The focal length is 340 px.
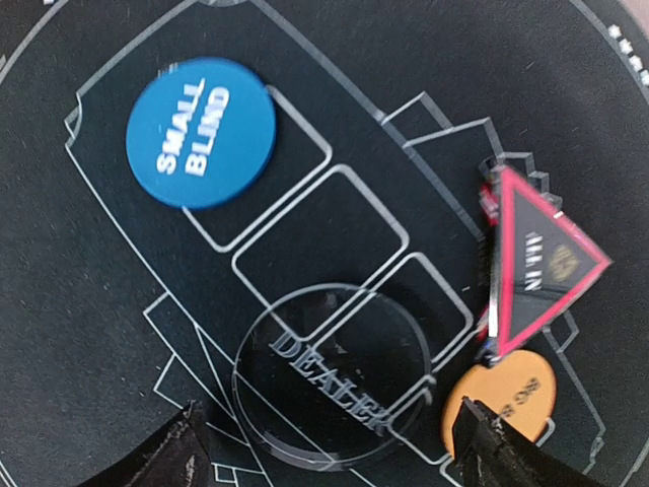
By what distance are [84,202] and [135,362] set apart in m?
0.056

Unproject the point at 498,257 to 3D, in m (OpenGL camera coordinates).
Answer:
(0.053, -0.005, -0.098)

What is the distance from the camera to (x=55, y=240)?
0.305 feet

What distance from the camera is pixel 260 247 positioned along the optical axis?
100mm

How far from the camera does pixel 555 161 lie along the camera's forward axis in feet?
0.366

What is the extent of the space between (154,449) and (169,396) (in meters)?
0.036

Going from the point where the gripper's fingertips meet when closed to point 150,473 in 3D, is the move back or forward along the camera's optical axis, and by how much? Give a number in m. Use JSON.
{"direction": "back", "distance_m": 0.035}

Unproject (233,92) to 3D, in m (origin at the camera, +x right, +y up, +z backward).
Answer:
(-0.030, 0.046, -0.097)

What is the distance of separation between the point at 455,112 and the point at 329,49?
4.8 centimetres

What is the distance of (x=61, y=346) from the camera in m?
0.092

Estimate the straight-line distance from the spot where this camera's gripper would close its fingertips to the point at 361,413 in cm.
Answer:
1.2

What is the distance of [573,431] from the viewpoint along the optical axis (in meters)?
0.111

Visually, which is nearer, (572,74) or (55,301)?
(55,301)

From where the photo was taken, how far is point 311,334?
0.100 metres

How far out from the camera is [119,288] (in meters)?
0.095

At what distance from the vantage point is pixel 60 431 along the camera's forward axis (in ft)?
0.296

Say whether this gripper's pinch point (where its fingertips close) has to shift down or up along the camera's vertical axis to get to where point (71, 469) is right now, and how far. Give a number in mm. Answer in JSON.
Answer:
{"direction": "down", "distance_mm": 38}

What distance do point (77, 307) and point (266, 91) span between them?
0.095m

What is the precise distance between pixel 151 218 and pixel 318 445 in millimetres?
90

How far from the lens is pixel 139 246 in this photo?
9.6 cm

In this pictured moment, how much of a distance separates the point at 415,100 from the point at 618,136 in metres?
0.108

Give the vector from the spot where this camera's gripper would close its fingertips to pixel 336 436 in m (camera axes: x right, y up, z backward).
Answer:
(0.001, -0.009, -0.008)

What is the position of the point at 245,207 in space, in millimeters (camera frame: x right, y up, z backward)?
(-25, 10, -100)
